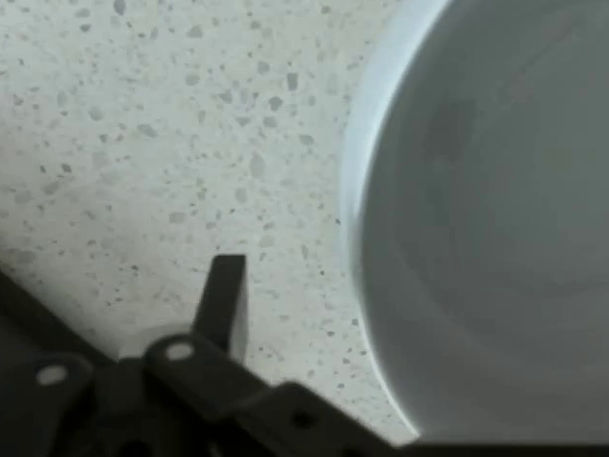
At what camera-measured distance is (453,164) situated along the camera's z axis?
212 mm

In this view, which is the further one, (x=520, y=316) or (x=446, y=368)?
(x=520, y=316)

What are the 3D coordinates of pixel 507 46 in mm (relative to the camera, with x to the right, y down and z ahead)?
(58, -52, 201)

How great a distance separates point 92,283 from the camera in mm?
220

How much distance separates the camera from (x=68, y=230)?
213mm

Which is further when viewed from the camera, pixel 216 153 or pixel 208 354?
pixel 216 153

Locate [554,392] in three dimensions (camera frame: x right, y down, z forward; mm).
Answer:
(77, 50, 220)

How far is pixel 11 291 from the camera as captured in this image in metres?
0.207

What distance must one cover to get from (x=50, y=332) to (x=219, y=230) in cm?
5.8

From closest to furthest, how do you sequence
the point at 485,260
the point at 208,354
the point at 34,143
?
the point at 208,354 < the point at 34,143 < the point at 485,260

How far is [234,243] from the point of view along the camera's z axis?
0.732 feet

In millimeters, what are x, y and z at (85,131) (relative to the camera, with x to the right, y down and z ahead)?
(-64, -28, 203)

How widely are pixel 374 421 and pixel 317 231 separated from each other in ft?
0.256

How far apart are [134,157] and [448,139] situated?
0.093 m

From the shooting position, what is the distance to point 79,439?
101 mm

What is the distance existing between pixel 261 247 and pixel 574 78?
108 millimetres

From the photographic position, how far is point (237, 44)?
0.201 metres

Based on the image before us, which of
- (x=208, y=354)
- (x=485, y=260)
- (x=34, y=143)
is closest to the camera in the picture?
(x=208, y=354)

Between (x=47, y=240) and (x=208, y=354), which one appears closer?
(x=208, y=354)

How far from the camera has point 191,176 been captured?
213 mm

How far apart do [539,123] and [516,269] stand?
4.7cm

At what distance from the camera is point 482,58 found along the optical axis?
20.1cm
